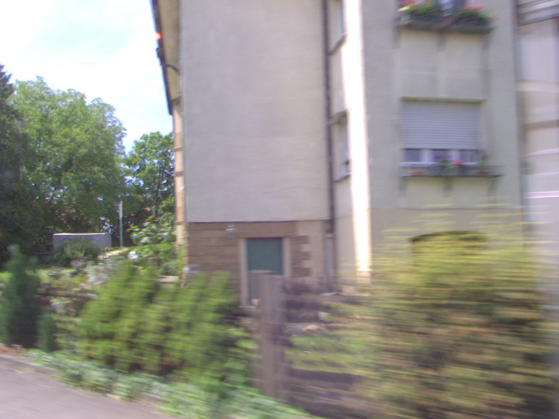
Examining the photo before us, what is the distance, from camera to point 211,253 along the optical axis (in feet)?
34.0

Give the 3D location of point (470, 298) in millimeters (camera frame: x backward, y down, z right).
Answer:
(-2538, 501, 1116)

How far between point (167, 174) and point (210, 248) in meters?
37.4

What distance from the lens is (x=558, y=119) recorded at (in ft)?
8.05

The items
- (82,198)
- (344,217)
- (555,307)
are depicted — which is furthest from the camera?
(82,198)

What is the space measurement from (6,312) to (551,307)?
5704 mm

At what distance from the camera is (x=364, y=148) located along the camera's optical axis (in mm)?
9193

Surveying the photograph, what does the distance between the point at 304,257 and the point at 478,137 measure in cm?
474

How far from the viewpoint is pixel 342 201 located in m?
10.5

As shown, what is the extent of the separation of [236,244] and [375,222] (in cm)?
342

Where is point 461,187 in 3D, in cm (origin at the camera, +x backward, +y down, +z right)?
(-952, -44, 393)

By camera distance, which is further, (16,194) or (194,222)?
(16,194)

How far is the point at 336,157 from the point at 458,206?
3.06 meters

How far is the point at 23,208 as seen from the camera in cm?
2340

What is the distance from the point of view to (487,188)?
962 centimetres

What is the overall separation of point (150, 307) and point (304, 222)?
7059mm

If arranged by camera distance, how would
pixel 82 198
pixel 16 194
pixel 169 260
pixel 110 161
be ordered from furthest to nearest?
pixel 110 161, pixel 82 198, pixel 16 194, pixel 169 260

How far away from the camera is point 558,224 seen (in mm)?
2415

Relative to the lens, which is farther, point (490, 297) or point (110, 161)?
point (110, 161)

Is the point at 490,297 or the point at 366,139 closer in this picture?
the point at 490,297

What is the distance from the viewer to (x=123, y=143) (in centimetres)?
3521

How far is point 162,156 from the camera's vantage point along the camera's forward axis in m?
44.7

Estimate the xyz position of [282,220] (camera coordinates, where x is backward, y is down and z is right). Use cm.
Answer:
(-1081, 27, 7)
